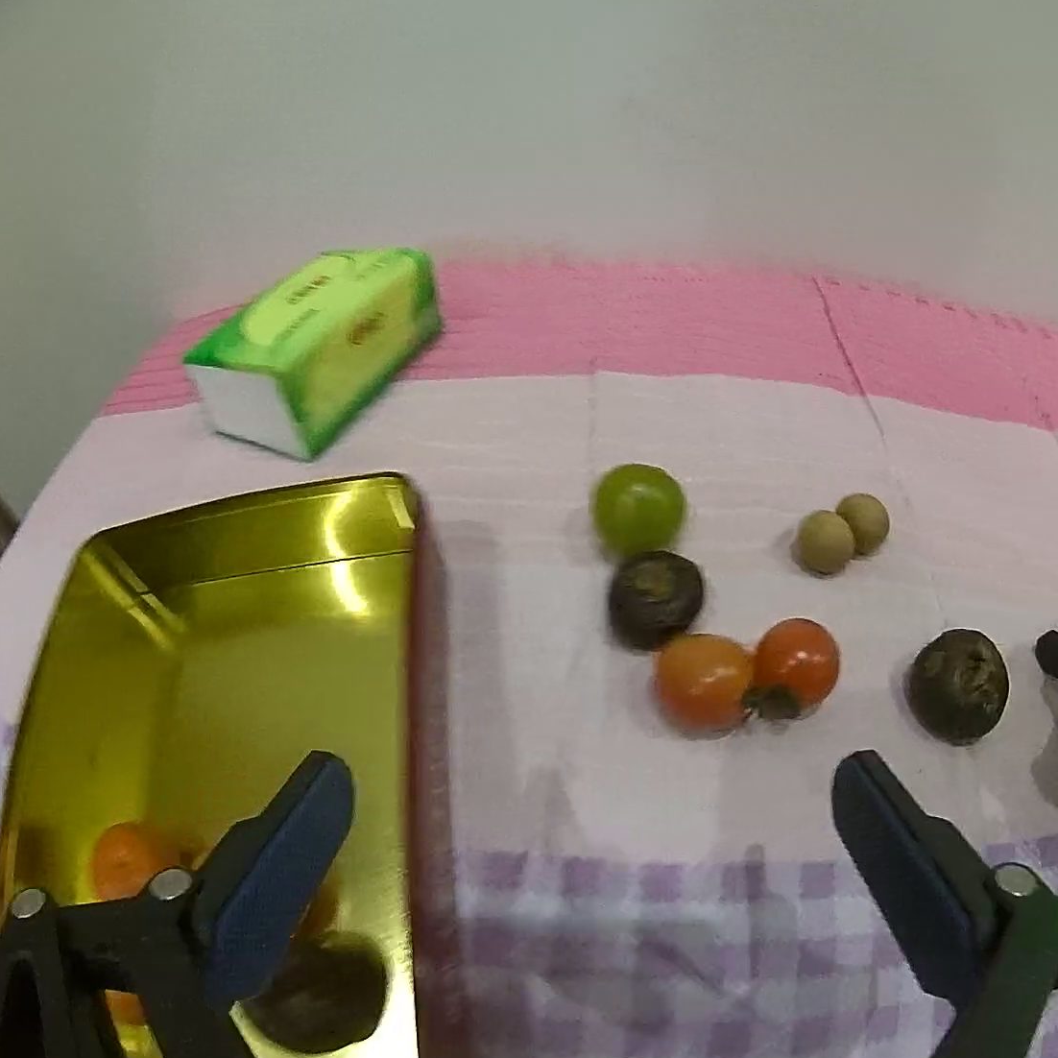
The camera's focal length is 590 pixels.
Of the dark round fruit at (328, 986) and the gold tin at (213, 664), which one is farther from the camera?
Looks like the gold tin.
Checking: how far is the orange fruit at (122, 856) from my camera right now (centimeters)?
The orange fruit at (122, 856) sits about 13.8 centimeters away.
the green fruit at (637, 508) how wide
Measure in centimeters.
About 3.7 centimeters across.
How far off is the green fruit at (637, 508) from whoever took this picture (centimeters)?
Maybe 21.9 centimeters.
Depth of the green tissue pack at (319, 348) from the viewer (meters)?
The camera is 0.256 meters from the green tissue pack at (319, 348).
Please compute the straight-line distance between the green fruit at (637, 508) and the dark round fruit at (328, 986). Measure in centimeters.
It's about 20.2 centimeters.
